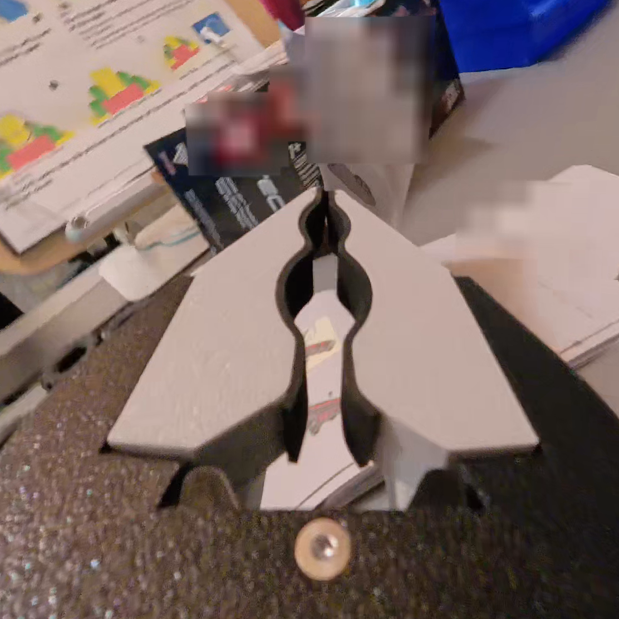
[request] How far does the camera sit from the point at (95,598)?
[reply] 5.2 cm.
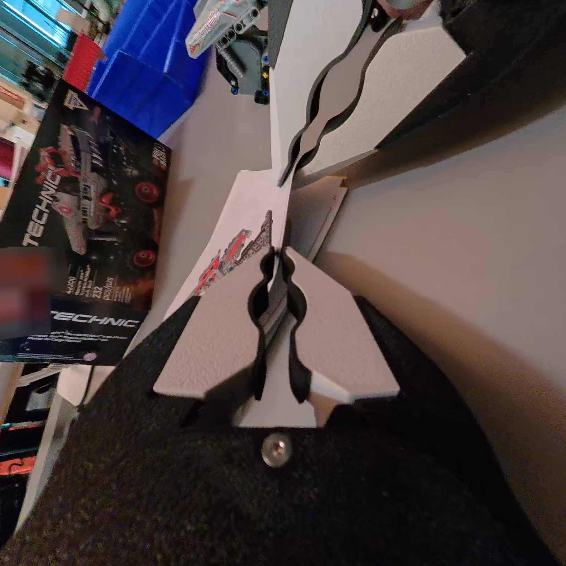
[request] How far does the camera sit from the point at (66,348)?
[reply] 27.3 cm.
